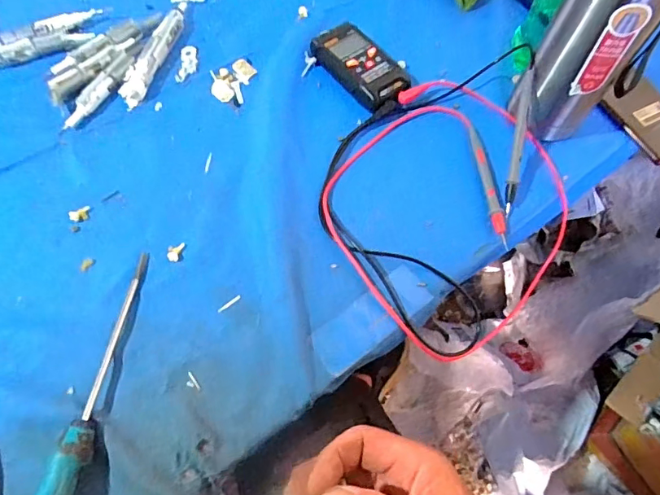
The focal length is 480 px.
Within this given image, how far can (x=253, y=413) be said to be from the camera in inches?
15.16

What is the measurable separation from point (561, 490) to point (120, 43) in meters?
1.00

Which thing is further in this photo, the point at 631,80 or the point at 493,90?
the point at 493,90

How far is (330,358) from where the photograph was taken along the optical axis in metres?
0.40

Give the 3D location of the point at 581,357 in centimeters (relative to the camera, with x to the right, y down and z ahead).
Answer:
(45.6, 19.9, 87.1)

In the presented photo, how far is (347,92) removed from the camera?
525 mm

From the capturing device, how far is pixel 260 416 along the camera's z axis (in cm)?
38.5

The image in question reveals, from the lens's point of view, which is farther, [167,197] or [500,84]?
[500,84]

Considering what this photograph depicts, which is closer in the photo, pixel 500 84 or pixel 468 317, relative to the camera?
pixel 500 84

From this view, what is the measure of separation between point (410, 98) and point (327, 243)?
0.20 metres

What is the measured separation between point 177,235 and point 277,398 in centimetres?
17.5

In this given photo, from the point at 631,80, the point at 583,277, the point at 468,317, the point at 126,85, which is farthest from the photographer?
the point at 468,317

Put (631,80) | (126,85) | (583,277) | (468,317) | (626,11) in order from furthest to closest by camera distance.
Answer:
1. (468,317)
2. (583,277)
3. (126,85)
4. (631,80)
5. (626,11)

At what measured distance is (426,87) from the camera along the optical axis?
1.741 feet

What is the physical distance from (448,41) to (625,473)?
0.82m

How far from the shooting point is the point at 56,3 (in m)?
0.57

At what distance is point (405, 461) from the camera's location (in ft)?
0.92

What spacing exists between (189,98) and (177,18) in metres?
0.11

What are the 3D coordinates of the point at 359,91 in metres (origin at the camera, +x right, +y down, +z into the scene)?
(0.031, -0.165, 0.509)

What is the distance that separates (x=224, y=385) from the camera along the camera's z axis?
392mm

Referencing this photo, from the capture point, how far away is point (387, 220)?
469 millimetres

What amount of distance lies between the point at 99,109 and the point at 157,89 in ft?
0.20

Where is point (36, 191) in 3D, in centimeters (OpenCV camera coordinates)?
(-28.2, -5.3, 46.0)
